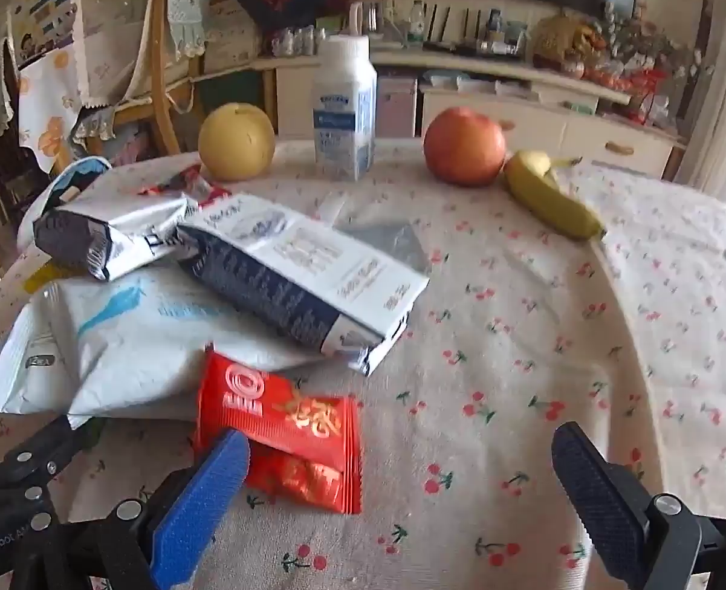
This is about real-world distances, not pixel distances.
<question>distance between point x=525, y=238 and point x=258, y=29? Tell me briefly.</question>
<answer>From point x=525, y=238 to point x=258, y=29 it is 151.6 cm.</answer>
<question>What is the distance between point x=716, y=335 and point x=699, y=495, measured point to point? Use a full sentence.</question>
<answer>Point x=699, y=495 lies at a distance from point x=716, y=335 of about 14.5 cm.</answer>
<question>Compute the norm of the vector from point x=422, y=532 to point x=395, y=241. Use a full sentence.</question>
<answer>Measured point to point, point x=422, y=532 and point x=395, y=241 are 17.4 cm apart.</answer>
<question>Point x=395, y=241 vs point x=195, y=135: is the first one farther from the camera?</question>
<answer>no</answer>
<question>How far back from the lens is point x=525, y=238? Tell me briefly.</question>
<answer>The distance between the lens and point x=525, y=238 is 24.6 cm.</answer>
